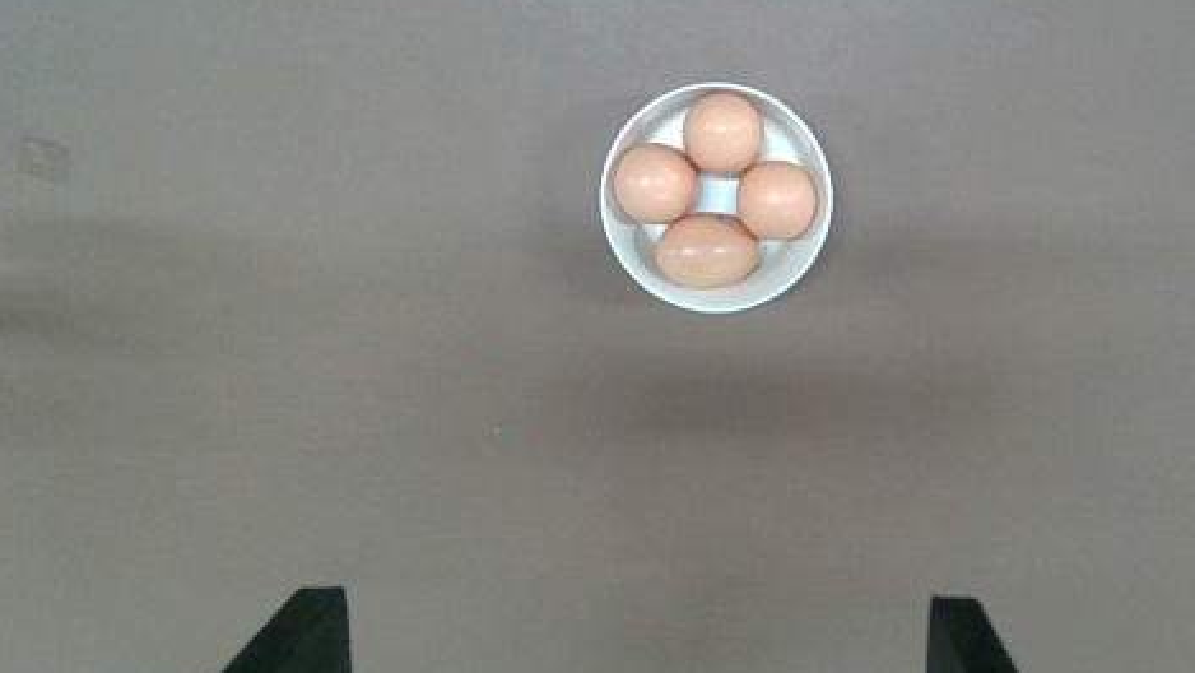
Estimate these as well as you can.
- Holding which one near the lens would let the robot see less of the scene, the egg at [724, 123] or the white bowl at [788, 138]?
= the white bowl
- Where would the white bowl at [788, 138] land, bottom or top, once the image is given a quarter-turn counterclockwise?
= top
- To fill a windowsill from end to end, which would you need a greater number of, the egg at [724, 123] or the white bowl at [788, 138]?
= the egg
